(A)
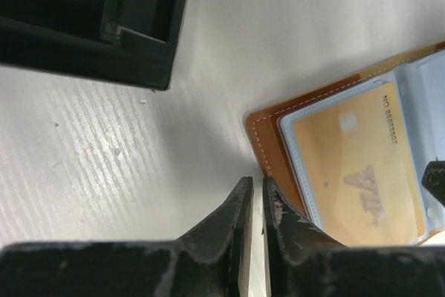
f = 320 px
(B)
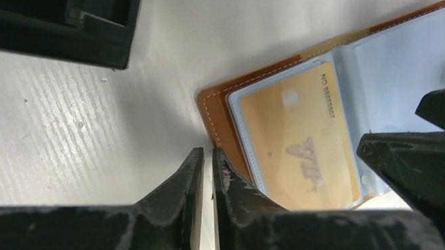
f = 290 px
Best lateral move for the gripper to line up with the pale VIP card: right.
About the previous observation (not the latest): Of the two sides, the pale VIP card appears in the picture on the right.
